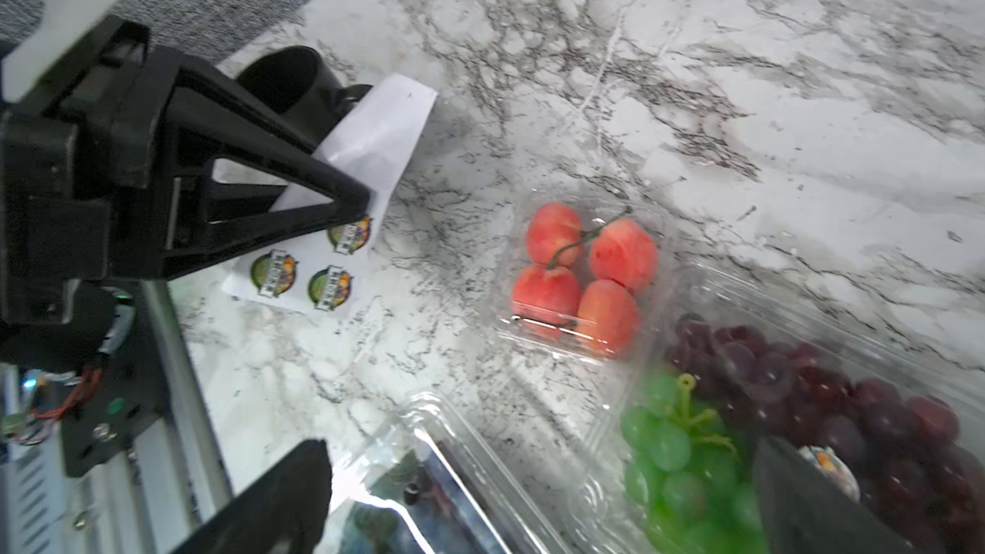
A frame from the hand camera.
Question: How far should you strafe to line up with the sticker seen at (332, 282)?
Options: left: 10cm | right: 10cm
Answer: left: 10cm

Question: How much distance separates the camera from the sticker seen at (332, 282)?
Options: 36cm | 20cm
Answer: 20cm

Question: If the hand keeps moving straight where it points, how far until the fingertips are level with the red fruit box seen at (584, 268)?
Options: 58cm | 10cm | 32cm | 18cm
Answer: 18cm

